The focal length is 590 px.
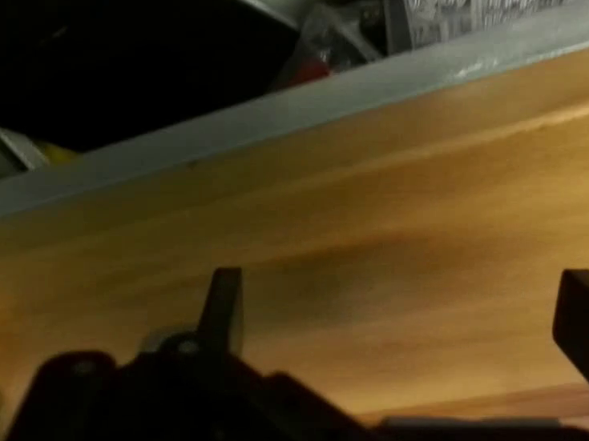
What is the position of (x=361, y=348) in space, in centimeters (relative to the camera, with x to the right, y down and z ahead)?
(3.8, 7.2, 33.3)

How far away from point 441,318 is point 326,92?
0.433 feet

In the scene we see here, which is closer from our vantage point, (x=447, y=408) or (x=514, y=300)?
(x=514, y=300)

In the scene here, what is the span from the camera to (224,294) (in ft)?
0.456

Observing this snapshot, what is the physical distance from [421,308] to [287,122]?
11.8 centimetres

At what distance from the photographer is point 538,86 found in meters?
0.227

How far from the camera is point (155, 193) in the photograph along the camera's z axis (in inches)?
10.75

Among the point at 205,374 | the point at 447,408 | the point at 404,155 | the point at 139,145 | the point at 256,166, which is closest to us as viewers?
the point at 205,374

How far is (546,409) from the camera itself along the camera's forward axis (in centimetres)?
38.3

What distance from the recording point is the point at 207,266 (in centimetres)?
28.2

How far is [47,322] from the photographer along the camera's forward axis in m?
0.322

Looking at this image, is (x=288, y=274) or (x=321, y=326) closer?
(x=288, y=274)

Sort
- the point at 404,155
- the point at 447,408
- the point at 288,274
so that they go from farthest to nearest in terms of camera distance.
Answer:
the point at 447,408
the point at 288,274
the point at 404,155

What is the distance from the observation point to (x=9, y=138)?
1.272 ft

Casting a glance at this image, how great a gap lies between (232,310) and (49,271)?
0.189 metres

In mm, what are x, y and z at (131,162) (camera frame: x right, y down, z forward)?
(-83, -30, 301)

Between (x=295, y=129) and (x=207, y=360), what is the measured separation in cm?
17.1

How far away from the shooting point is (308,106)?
276 millimetres

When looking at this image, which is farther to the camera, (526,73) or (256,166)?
(256,166)

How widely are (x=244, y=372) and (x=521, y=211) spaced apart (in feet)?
0.598

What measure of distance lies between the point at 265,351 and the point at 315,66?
16.4 centimetres

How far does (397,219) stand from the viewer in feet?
0.837

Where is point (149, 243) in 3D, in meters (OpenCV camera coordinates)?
(-0.067, 0.011, 0.272)
